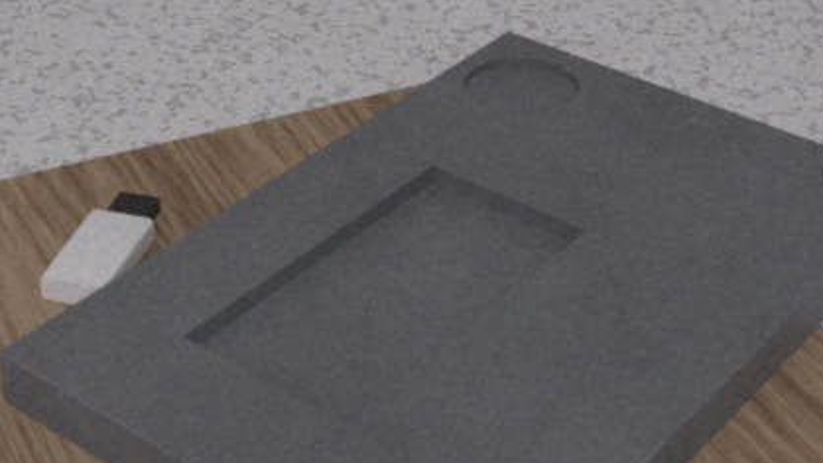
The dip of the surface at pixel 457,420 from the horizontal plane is 0°.
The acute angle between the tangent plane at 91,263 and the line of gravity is 90°.
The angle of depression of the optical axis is 34°.
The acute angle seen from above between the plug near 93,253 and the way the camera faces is 15°.
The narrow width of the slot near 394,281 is 2in.
